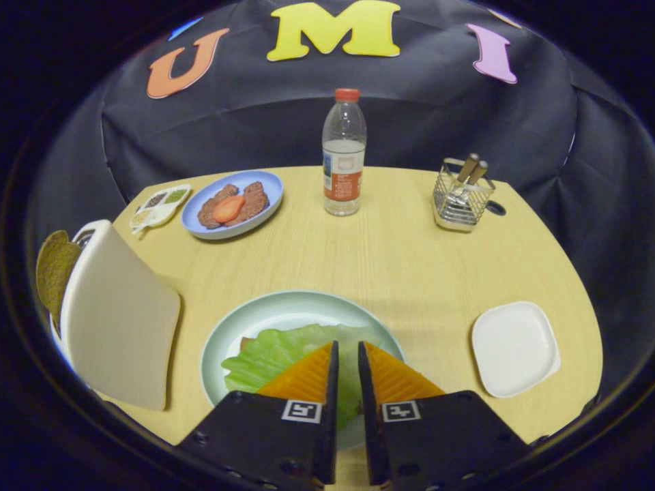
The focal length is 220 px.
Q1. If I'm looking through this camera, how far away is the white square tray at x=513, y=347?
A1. Roughly 17.4 cm

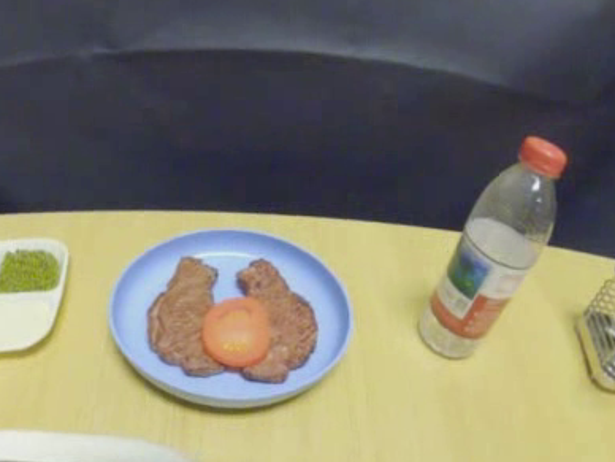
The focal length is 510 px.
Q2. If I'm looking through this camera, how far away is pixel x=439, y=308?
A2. Roughly 44.6 cm

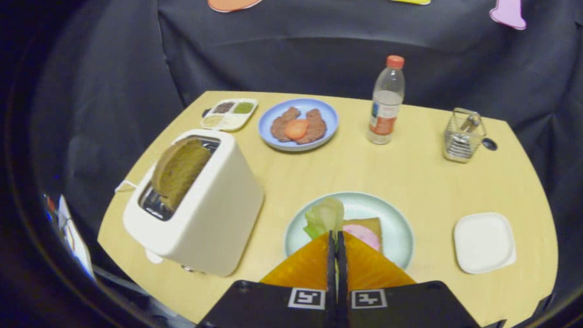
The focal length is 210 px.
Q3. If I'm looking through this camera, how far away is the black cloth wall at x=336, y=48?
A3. Roughly 60.1 cm

